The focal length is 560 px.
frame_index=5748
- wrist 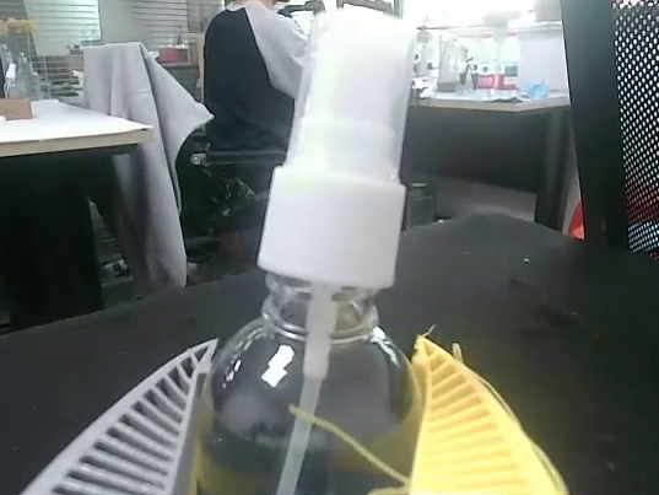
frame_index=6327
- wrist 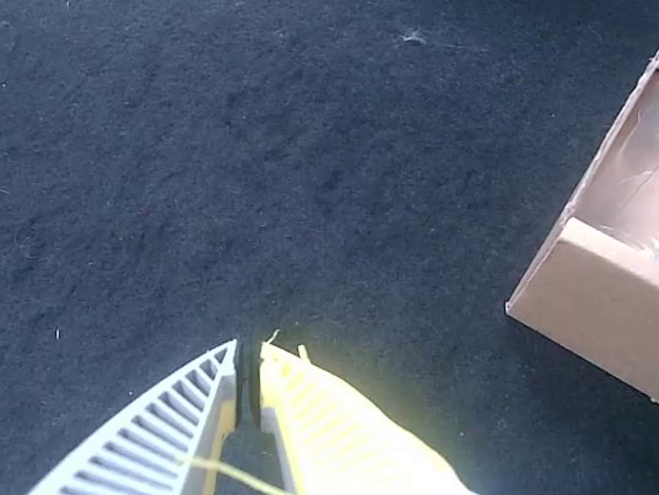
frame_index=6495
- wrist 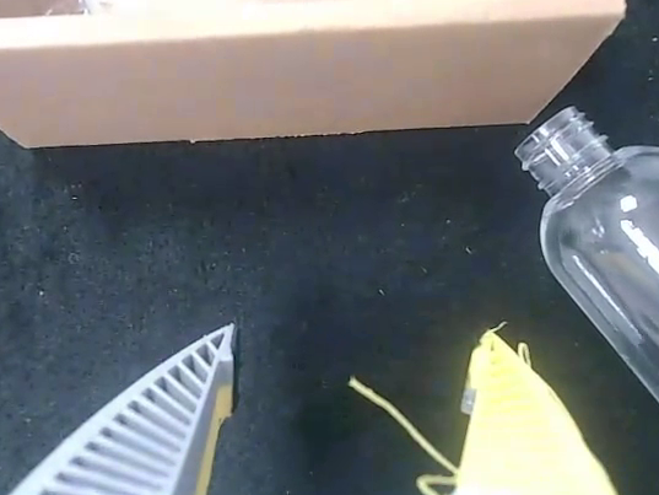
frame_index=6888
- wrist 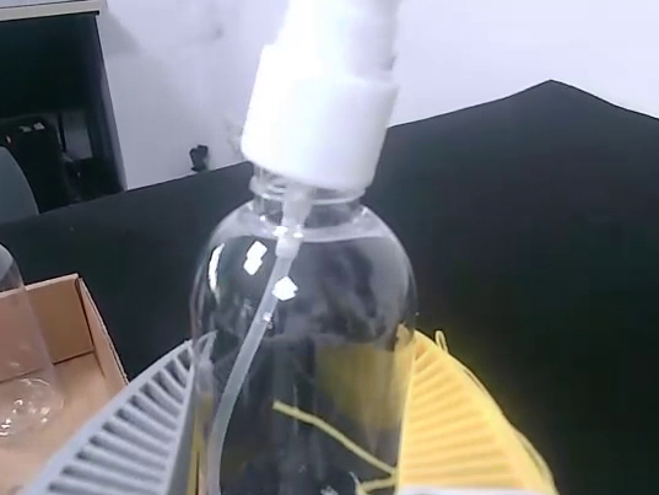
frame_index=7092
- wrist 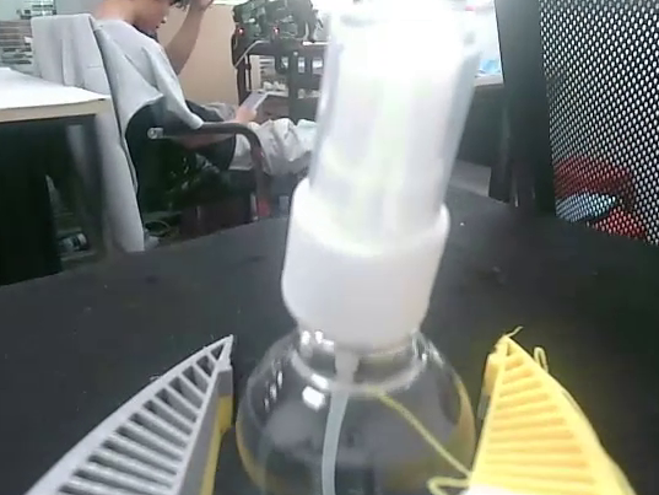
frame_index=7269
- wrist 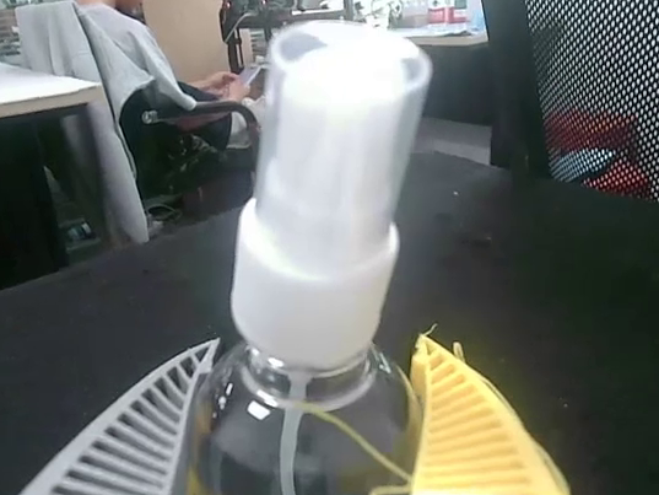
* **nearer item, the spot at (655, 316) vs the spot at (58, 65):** the spot at (655, 316)
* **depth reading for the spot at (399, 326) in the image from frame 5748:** 30 centimetres
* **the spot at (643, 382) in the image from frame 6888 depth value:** 32 centimetres
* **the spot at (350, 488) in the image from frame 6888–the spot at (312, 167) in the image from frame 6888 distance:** 6 centimetres
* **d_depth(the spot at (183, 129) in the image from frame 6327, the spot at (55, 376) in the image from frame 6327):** 5 centimetres
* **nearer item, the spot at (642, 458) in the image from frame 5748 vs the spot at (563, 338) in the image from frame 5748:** the spot at (642, 458) in the image from frame 5748
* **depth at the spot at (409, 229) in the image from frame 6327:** 23 centimetres
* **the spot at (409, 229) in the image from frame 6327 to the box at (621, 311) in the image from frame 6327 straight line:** 8 centimetres
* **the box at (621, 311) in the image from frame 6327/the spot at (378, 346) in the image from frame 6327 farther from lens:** the spot at (378, 346) in the image from frame 6327
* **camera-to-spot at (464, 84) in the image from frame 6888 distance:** 82 centimetres
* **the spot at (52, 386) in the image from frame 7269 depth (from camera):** 25 centimetres
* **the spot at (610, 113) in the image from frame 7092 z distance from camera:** 41 centimetres
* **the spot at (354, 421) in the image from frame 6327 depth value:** 10 centimetres
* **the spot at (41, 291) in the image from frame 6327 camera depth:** 21 centimetres
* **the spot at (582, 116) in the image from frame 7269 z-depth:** 42 centimetres
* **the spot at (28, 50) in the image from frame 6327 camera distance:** 27 centimetres
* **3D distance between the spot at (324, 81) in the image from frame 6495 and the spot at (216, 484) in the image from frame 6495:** 11 centimetres
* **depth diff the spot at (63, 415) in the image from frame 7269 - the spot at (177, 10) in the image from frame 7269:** -190 centimetres
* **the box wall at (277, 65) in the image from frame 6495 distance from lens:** 13 centimetres
